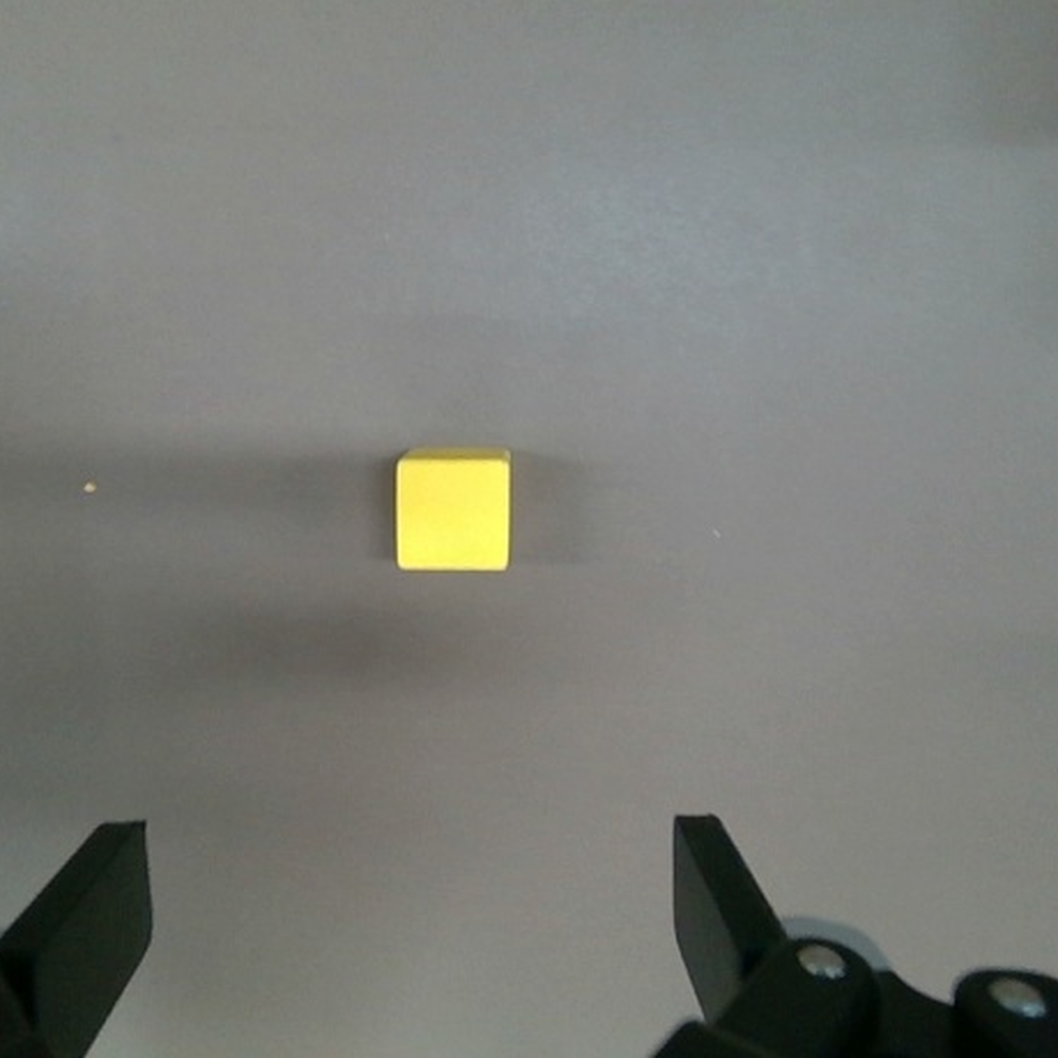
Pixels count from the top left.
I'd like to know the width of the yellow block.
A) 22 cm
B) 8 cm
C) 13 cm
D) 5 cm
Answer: D) 5 cm
